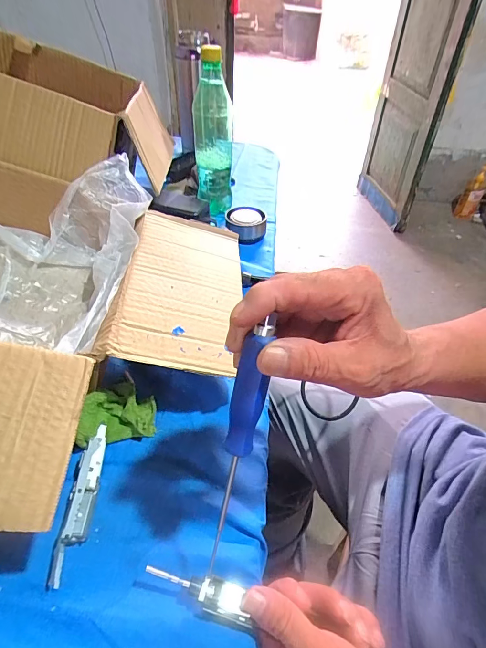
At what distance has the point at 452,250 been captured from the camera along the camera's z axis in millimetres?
1716

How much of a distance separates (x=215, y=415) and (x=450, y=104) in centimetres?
174.3

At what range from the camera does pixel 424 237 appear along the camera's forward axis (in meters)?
1.781

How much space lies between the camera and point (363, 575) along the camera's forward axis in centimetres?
35.0

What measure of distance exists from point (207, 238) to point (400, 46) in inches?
61.20

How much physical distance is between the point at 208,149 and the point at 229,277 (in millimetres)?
298

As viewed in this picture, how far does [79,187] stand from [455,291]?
59.00 inches

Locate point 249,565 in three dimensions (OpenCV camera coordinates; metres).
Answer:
(0.005, 0.184, 0.280)

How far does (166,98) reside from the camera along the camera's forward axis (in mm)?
1946

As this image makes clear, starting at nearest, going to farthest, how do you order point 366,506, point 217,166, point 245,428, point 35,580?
point 245,428
point 35,580
point 366,506
point 217,166

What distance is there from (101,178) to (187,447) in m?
0.331

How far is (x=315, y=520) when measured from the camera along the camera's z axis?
0.862 metres

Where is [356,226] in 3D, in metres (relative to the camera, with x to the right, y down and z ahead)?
(0.542, -0.459, 1.790)

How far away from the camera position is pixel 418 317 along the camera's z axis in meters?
1.361

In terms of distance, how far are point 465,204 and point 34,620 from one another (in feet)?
7.167

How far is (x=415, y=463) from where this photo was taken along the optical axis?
1.343ft

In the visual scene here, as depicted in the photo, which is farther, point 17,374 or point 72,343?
point 72,343

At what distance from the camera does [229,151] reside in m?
0.636

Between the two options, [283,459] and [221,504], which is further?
[283,459]

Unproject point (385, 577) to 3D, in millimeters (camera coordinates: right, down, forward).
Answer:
(136, 241, 346)

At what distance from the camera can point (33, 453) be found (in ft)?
0.846

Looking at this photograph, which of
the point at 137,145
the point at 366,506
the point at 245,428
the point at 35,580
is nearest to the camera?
the point at 245,428

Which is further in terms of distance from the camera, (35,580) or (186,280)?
(186,280)
